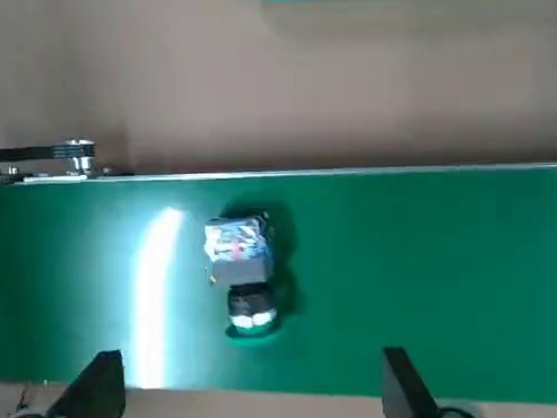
What depth does the camera see the dark green conveyor belt near (460, 277) at? Write numbers in words.
Twenty-seven centimetres.
Estimate how far the spot at (427, 115) lies from the spot at (409, 26) in the physical scene. Write numbers in words.
Seven centimetres.
Say whether the spot at (409, 26) is located less than 74 centimetres from the camera that shot this.
Yes.
Calculate the distance from the dark green conveyor belt near (460, 277) to the spot at (10, 286). Write numbers in words.
Thirty-one centimetres.
Estimate the distance between the camera and the green cap near (253, 331). Write numbers in words.
Twenty-eight centimetres.
